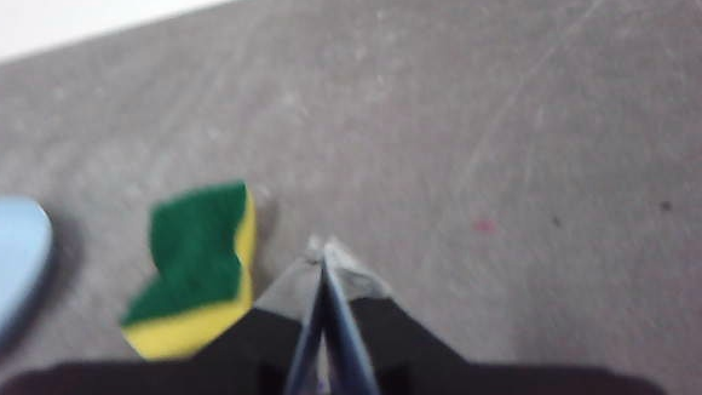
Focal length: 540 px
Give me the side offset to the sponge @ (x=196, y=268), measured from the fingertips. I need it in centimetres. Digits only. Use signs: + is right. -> -7.1
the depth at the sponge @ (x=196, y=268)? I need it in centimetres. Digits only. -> 30.6
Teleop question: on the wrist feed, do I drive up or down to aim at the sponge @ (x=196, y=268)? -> down
